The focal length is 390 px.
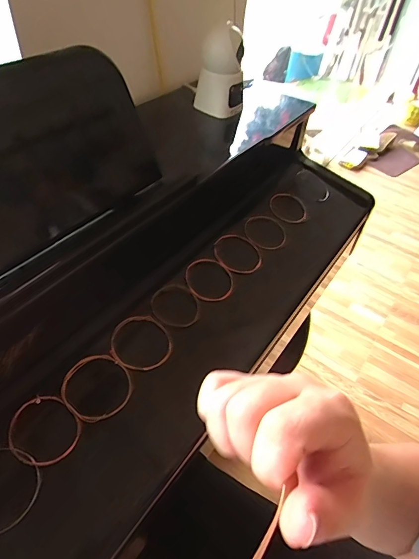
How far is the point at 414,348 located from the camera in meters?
1.415

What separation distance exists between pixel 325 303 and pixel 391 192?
0.782 meters

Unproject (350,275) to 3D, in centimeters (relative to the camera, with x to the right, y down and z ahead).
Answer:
(57.5, -1.5, 158.2)

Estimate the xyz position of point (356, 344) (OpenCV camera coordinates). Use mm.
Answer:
(539, 237, 1423)

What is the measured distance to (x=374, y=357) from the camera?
138.7 cm

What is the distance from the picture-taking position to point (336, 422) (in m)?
0.177

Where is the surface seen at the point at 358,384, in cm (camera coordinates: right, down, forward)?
(50.5, 35.8, 132.1)

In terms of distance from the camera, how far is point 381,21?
165.1 centimetres

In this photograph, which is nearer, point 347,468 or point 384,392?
point 347,468

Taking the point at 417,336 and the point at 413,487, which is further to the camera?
the point at 417,336

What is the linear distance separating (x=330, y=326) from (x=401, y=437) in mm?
425

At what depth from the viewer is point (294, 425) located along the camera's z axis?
0.538ft

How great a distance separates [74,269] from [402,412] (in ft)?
3.647

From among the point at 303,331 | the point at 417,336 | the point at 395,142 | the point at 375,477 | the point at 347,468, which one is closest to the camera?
the point at 347,468

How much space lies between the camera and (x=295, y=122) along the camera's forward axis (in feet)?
2.536

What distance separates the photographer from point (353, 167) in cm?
200.5

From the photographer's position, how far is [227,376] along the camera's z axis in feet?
0.738

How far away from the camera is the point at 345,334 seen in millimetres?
1449

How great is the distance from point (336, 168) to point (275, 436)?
1987 millimetres

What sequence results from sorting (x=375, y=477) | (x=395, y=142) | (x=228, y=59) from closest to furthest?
1. (x=375, y=477)
2. (x=228, y=59)
3. (x=395, y=142)

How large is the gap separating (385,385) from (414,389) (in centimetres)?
9.5

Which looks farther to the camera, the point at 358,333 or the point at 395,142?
the point at 395,142

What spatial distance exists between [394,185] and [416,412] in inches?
44.39
